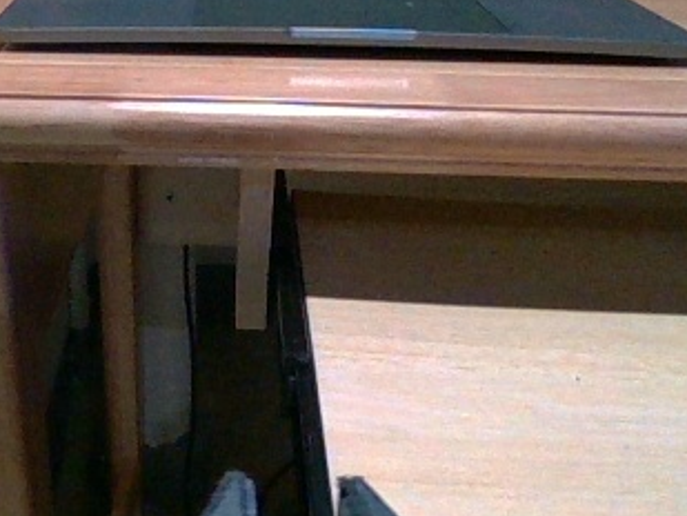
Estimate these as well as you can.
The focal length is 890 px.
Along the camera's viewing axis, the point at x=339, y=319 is 34.8 cm out.
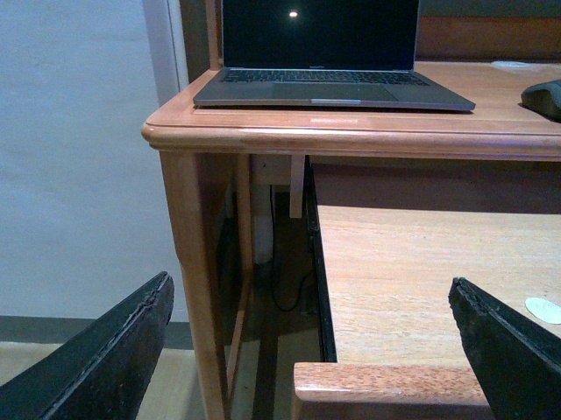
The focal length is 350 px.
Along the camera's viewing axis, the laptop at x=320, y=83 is 44.0 cm out.
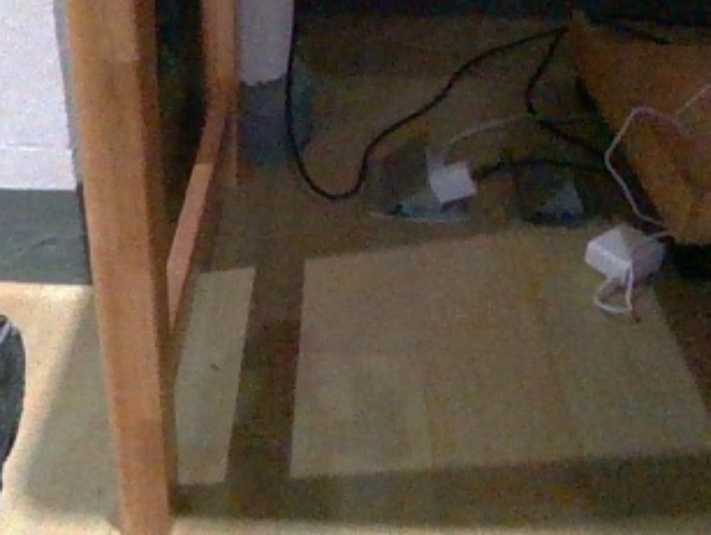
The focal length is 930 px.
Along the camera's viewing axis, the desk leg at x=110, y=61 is 45.3 cm out.
